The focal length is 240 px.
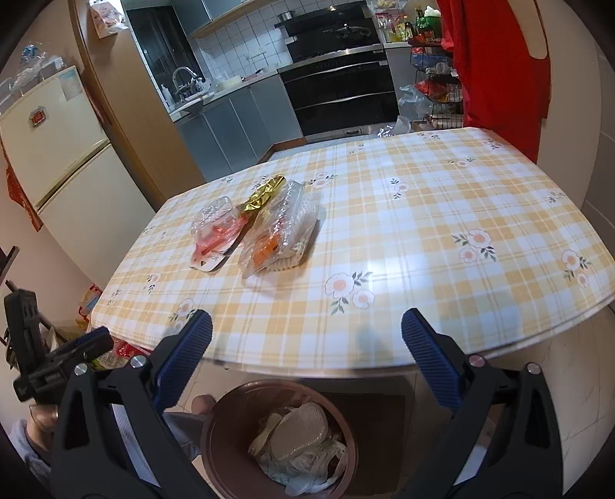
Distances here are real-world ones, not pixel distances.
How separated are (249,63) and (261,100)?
77.4 cm

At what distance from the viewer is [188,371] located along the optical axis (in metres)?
0.08

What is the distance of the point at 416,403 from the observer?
0.51 metres

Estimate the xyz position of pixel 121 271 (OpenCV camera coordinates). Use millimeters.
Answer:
(-586, 80, 571)

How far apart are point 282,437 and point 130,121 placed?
1.28 meters

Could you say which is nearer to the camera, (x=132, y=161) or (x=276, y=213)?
(x=276, y=213)

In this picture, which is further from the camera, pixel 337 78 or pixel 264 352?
pixel 337 78

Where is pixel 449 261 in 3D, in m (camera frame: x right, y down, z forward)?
(0.184, 0.020, 0.268)

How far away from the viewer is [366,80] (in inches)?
59.84

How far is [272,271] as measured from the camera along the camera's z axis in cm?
36.0

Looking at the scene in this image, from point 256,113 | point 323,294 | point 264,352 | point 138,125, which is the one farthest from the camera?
point 256,113

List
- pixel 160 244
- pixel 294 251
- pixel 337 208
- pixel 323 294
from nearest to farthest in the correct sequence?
pixel 323 294 → pixel 294 251 → pixel 337 208 → pixel 160 244

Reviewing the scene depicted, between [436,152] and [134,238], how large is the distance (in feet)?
3.92

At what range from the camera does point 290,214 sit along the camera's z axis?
1.165ft

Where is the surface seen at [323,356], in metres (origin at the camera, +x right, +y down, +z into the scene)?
(0.018, 0.122, 0.242)

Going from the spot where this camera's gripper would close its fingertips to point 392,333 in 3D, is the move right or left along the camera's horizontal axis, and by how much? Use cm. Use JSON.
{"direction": "right", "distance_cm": 9.1}

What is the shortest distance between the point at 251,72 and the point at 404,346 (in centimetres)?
288.7

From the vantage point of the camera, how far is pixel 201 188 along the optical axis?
77.0 cm

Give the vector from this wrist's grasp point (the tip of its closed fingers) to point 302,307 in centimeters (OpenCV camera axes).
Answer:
(-0.8, 4.2, 16.8)

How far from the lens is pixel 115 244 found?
0.79 metres

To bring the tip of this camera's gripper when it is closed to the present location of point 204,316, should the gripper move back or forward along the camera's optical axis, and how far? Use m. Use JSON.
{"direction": "back", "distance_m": 0.027}

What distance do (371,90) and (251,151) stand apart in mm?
1129

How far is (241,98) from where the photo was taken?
65.19 inches

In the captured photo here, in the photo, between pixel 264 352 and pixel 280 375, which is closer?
pixel 280 375

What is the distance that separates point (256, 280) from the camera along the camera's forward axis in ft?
1.18

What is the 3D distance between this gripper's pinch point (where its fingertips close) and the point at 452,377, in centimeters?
8.5

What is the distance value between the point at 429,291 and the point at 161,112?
4.385ft
